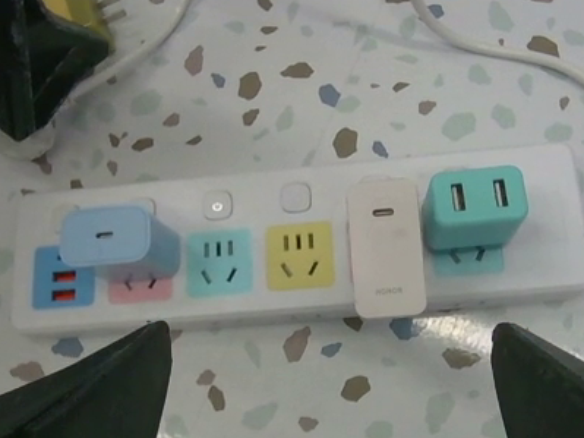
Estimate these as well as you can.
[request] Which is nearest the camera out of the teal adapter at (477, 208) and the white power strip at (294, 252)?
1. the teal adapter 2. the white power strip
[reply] 1
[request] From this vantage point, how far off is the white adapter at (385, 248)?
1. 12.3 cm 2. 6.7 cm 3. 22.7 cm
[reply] 3
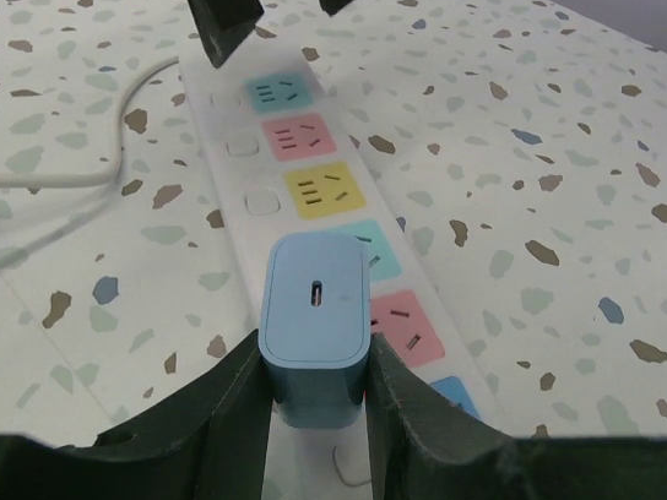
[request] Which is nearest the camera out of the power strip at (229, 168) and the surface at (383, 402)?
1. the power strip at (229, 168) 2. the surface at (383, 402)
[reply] 2
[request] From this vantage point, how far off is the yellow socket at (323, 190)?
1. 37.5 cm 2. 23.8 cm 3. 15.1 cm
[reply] 2
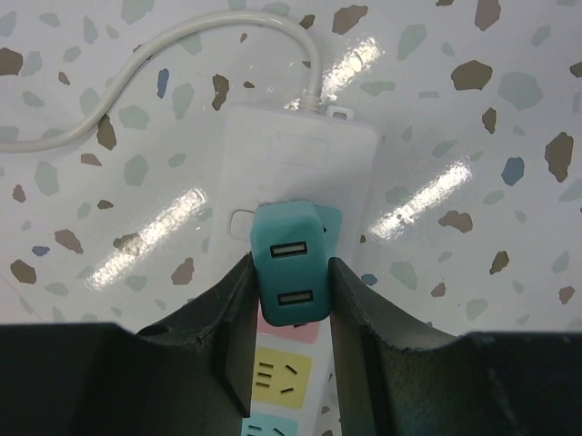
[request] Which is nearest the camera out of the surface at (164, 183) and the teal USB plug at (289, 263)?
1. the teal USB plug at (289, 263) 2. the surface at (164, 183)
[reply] 1
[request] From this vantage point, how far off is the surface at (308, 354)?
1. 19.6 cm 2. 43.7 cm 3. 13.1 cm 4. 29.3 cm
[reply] 1
